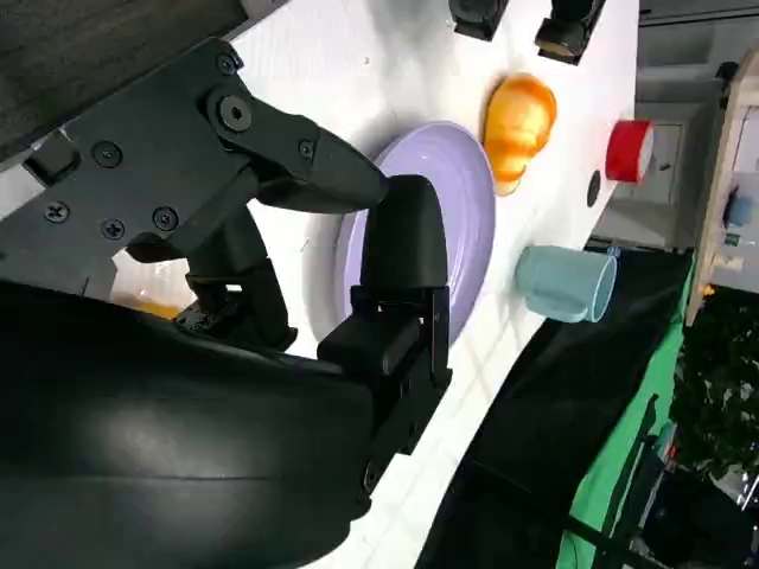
The gripper's maximum opening is 160 mm. Is the teal mug at pixel x=565, y=285 too wide to go between the fingers?
1. Yes 2. No
2
To head to the lavender plate at pixel x=441, y=151, should the teal mug at pixel x=565, y=285 move down or up in the image?
1. up 2. down
1
With the lavender plate at pixel x=441, y=151 as the goal, is the required motion of the teal mug at pixel x=565, y=285 to the left or to the right in the image?
1. right 2. left
2
